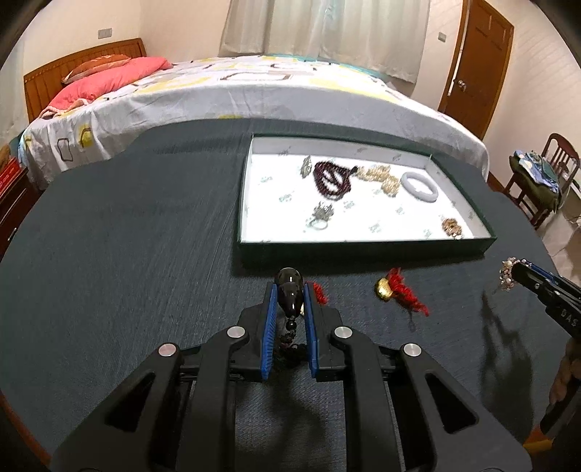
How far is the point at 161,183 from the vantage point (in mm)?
262

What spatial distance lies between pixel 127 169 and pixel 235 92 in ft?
1.09

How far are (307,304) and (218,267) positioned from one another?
113 millimetres

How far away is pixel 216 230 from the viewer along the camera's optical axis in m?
0.22

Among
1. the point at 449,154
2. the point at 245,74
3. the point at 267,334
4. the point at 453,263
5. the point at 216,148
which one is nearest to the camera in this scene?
the point at 267,334

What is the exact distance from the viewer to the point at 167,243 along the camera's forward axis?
19.9cm

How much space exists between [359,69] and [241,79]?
1396mm

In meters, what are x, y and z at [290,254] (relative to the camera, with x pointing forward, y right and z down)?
(0.179, 0.000, 0.016)

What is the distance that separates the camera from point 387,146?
335 mm

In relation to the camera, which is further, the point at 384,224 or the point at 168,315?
the point at 384,224

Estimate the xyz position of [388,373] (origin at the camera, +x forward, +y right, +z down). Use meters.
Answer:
(0.063, 0.035, 0.050)

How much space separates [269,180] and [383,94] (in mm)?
564

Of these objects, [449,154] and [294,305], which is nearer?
[294,305]

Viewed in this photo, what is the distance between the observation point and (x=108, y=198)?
9.25 inches

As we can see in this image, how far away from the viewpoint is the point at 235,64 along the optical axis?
2.947ft

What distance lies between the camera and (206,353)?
0.211 ft

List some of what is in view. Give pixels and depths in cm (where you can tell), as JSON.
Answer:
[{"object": "dark beaded pendant", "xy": [289, 292], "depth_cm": 11.8}, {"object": "pale bangle", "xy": [419, 185]}, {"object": "dark red bead bracelet", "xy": [331, 177]}, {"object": "green tray", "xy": [363, 249], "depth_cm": 18.3}, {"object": "wooden door", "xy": [476, 62]}, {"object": "bed", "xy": [236, 91], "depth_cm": 46.2}]

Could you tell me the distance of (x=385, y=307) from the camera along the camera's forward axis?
17.7 centimetres
